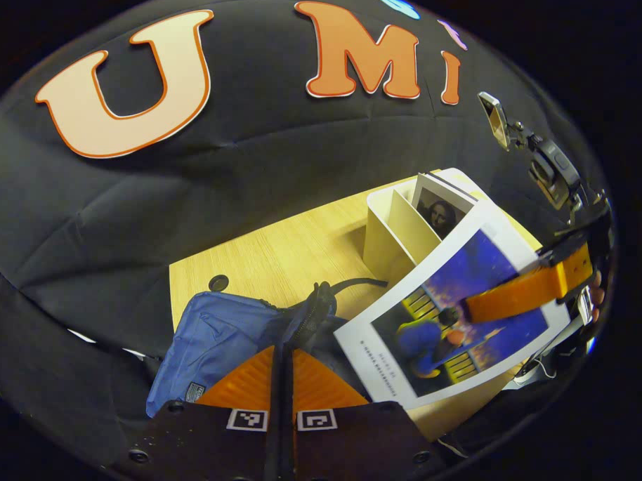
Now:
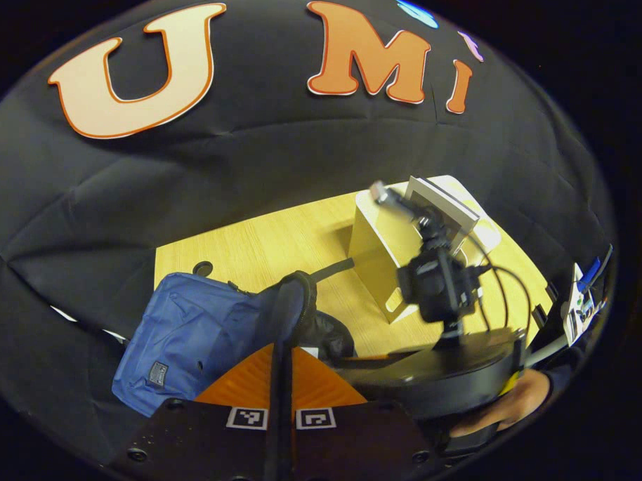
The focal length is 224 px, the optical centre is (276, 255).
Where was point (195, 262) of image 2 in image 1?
[210, 277]
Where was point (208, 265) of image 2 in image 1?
[224, 278]
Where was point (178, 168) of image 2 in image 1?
[184, 183]
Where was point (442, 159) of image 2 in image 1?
[443, 151]
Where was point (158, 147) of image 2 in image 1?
[161, 163]
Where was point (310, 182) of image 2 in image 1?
[317, 187]
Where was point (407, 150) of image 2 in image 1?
[408, 146]
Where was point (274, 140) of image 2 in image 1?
[279, 148]
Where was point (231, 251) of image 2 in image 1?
[245, 262]
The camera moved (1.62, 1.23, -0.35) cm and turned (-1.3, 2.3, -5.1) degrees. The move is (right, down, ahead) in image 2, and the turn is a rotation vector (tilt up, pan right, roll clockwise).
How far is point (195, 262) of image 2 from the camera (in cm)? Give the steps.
In image 1: (210, 277)
Lens distortion: small
Corrected for the turn = (210, 277) rotated by (1.3, -2.3, 5.1) degrees = (199, 266)
Parallax in x = 199 - 195 = 4 px, too small to triangulate
Depth by eye ≈ 60.5 cm
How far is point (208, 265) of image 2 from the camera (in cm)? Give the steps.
In image 1: (224, 278)
Lens distortion: small
Corrected for the turn = (224, 278) rotated by (1.3, -2.3, 5.1) degrees = (213, 268)
Parallax in x = 213 - 208 = 5 px, too small to triangulate
Depth by eye ≈ 59.3 cm
